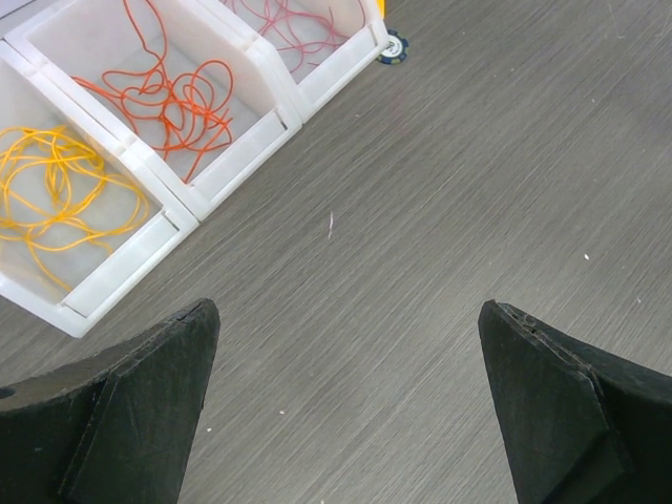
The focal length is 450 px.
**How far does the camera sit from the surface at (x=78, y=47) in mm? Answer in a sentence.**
It's 373 mm away.

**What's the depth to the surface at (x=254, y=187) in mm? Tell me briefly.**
406 mm.

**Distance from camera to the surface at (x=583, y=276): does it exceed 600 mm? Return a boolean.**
False

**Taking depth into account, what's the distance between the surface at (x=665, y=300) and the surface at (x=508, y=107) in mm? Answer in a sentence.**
My estimate is 238 mm.

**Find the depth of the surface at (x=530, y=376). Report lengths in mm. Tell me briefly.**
Looks like 104 mm.

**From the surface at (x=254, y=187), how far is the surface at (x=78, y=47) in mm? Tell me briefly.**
Just about 175 mm.

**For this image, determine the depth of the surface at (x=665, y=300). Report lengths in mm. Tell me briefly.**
Approximately 404 mm.

